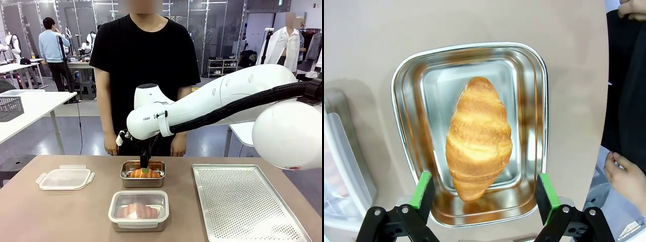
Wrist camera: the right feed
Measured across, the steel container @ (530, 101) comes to 127 mm.
